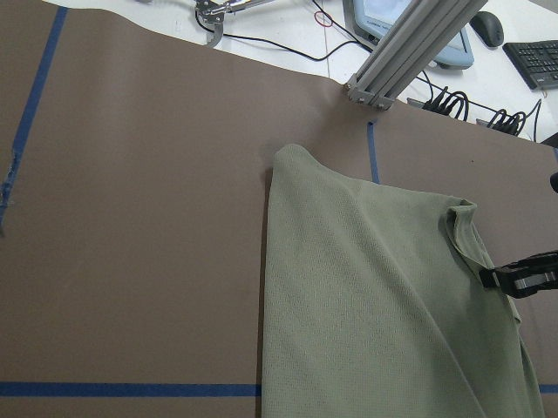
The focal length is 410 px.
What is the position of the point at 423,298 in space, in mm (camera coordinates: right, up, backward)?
(168, -102, -473)

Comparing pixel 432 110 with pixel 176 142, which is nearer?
pixel 176 142

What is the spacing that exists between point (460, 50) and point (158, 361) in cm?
89.9

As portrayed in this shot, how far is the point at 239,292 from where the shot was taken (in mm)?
396

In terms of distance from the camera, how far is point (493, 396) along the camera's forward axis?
448 millimetres

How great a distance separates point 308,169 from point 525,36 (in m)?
1.007

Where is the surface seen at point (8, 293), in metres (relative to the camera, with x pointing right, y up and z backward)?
(-0.217, -0.066, -0.324)

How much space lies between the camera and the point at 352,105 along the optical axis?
571 millimetres

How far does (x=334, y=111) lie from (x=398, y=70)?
96 millimetres

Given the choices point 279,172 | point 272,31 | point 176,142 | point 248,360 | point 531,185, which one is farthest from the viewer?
point 272,31

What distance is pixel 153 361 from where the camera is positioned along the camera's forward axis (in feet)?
1.123

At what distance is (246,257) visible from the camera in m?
0.415

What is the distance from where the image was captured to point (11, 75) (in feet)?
1.317

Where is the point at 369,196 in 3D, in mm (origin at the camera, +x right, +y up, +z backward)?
(112, 19, -505)

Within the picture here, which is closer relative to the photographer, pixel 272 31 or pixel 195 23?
pixel 195 23

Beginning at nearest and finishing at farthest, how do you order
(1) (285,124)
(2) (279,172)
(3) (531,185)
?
(2) (279,172), (1) (285,124), (3) (531,185)

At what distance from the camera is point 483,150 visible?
64.6cm

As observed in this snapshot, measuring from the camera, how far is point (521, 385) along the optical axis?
1.545 ft

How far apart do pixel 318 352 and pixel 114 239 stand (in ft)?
0.729

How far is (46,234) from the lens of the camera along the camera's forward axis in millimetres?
353

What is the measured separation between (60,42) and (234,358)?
0.381m

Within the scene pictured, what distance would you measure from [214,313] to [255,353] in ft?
0.177

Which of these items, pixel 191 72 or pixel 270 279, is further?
pixel 191 72
